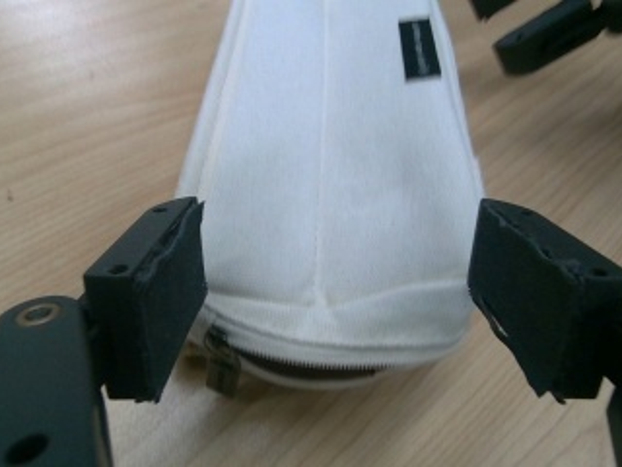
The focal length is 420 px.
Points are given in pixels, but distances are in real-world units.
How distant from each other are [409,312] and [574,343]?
2.42 inches

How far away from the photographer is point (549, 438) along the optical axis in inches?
5.62

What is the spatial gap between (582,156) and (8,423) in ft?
0.86

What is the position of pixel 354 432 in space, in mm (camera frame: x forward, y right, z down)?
(136, 14, 65)

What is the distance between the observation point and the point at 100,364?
0.239 feet

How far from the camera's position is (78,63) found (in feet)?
0.70

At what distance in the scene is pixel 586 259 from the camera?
75 mm

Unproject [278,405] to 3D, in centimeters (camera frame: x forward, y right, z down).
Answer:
(13.9, -1.1, 5.7)

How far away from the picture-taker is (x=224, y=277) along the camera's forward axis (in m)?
0.14

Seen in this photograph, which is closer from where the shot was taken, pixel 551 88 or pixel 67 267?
pixel 67 267

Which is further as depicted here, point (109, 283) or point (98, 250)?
point (98, 250)

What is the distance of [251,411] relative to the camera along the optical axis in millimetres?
137

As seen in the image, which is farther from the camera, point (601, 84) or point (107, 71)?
point (601, 84)

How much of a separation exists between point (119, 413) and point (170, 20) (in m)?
0.21

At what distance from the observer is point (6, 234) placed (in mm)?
158

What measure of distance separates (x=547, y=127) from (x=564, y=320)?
0.654 feet

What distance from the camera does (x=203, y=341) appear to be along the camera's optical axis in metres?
0.13
